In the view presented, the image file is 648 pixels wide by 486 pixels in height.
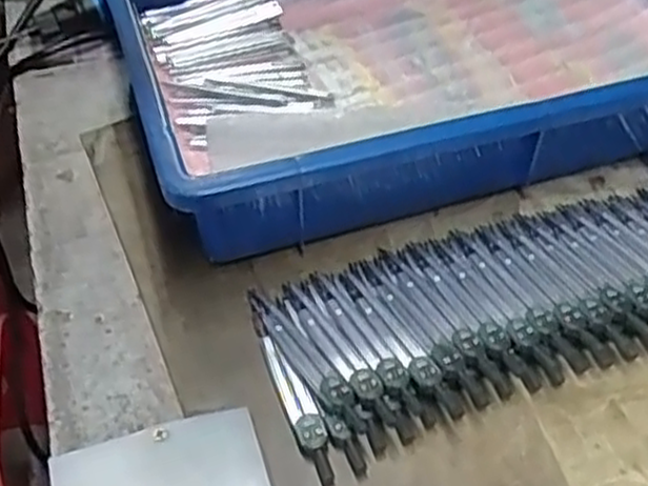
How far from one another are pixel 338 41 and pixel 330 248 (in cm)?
19.4

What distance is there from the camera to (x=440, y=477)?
0.39m

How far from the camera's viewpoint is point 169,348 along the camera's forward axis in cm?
44.2

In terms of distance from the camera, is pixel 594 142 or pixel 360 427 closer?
pixel 360 427

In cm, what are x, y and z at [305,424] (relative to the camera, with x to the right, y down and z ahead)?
(-0.8, 8.6, 40.0)

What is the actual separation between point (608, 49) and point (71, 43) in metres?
0.39

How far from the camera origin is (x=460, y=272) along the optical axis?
0.46m

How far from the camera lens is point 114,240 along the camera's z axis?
489mm

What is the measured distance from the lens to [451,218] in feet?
1.64

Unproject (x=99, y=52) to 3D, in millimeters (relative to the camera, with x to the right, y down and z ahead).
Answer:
(-165, -141, 610)

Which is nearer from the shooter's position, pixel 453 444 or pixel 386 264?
pixel 453 444

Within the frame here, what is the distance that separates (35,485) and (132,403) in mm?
757

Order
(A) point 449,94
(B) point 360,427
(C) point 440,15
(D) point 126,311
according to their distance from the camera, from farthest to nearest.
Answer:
(C) point 440,15 > (A) point 449,94 > (D) point 126,311 > (B) point 360,427

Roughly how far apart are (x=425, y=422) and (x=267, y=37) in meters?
0.32

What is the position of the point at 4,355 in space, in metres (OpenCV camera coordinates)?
(-0.310, 0.108, 0.830)

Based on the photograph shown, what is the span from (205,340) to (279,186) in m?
0.09

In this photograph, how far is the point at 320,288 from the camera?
0.46 metres

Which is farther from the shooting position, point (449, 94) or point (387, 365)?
point (449, 94)

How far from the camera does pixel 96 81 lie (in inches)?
23.29

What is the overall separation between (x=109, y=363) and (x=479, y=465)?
0.19m

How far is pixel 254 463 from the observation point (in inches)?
15.32

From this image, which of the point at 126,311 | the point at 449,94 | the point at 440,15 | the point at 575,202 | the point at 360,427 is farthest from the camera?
the point at 440,15

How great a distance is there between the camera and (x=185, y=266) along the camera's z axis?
0.48 metres
